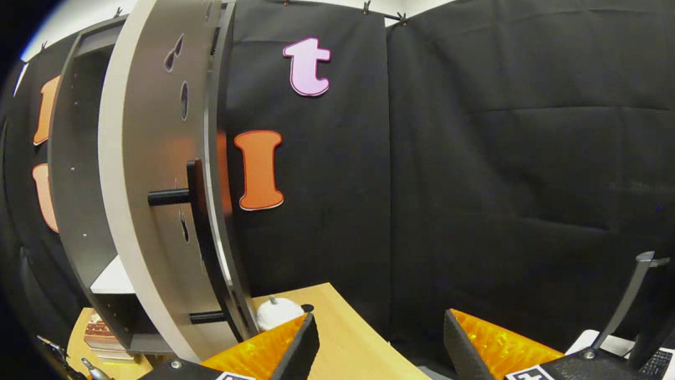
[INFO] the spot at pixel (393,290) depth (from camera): 1235 millimeters.
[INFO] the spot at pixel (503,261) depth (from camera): 705 millimeters.
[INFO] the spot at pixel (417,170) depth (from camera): 1054 millimeters.
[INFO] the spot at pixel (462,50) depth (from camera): 787 millimeters.
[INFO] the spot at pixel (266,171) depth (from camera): 953 millimeters.
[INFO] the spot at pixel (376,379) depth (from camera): 507 millimeters.
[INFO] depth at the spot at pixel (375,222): 1185 millimeters.
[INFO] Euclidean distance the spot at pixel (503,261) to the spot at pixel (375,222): 602 millimeters.
